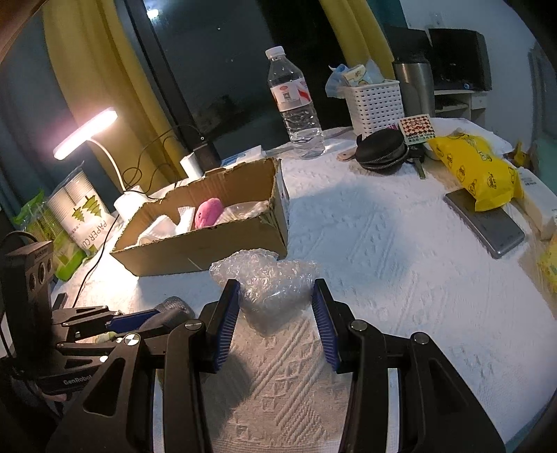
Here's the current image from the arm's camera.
The black round pouch located at (381,151) vs the box located at (208,240), which is nearer the lens?
=> box
Estimate the distance between the camera and the white basket located at (376,104). In centimetres, please. A rough figure will do. Leave out the unit.
=> 31
How far is point (386,140) from where the picture was taken? In centimetres, please. A rough figure will do. Leave out the unit.
=> 25
what is distance between the black round pouch located at (381,151) and the white basket located at (376,104)
In centimetres, please. A rough figure will do. Leave out the unit.
=> 14
